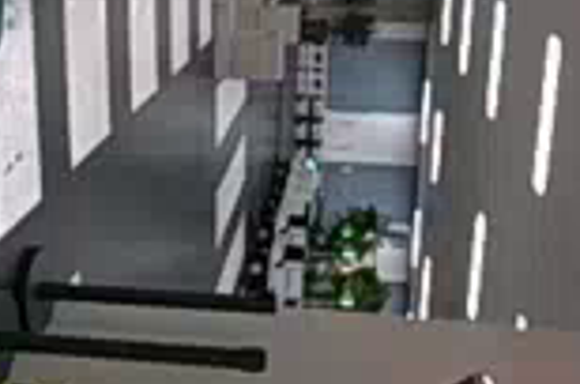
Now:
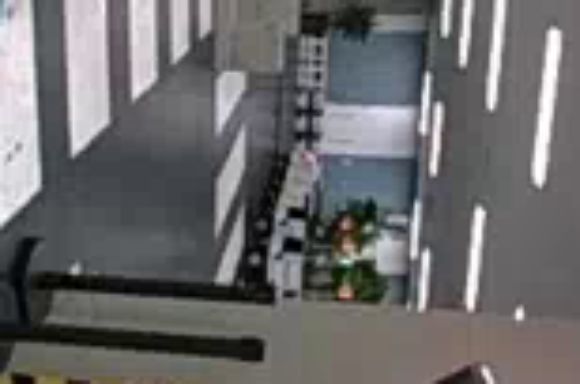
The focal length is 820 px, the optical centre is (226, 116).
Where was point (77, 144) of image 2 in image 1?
[77, 155]
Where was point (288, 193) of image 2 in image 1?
[288, 201]
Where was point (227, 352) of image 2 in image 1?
[228, 362]
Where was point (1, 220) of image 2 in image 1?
[2, 231]
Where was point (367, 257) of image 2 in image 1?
[368, 265]
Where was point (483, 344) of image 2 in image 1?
[485, 353]
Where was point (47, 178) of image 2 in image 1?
[47, 189]
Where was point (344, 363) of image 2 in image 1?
[346, 373]
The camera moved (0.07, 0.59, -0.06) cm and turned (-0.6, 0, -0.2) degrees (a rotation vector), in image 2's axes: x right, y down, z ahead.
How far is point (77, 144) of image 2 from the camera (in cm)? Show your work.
In image 1: (77, 155)
Lens distortion: small
With the camera's turn undone = (77, 155) rotated by (0.6, 0, 0.2) degrees = (77, 146)
Disparity in y = 146 - 144 = 2 px, too small to triangulate
Estimated depth ≈ 342.0 cm
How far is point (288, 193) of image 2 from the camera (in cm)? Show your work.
In image 1: (288, 201)
Lens distortion: small
With the camera's turn undone = (288, 201) rotated by (0.6, 0, 0.2) degrees = (288, 193)
Disparity in x = 288 - 288 = 0 px, too small to triangulate
Estimated depth ≈ 1080.1 cm
